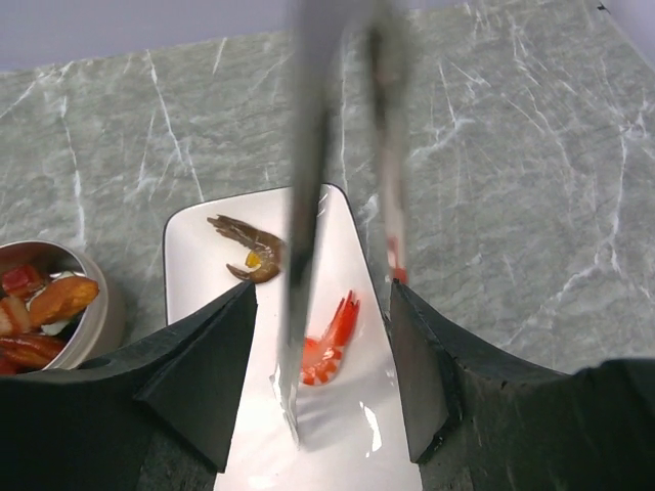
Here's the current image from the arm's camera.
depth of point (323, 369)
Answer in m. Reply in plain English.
The estimated depth of point (323, 369) from the camera is 0.287 meters.
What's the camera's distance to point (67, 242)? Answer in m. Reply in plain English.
Seen from the camera, point (67, 242) lies at a depth of 0.354 meters.
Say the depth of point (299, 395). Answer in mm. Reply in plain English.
Point (299, 395) sits 287 millimeters from the camera.
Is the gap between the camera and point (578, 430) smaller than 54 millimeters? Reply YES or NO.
YES
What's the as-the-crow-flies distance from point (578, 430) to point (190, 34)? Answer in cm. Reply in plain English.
As the crow flies, point (578, 430) to point (190, 34) is 54.4 centimeters.
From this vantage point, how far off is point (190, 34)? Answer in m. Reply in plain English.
Measured from the camera, point (190, 34) is 0.472 meters away.
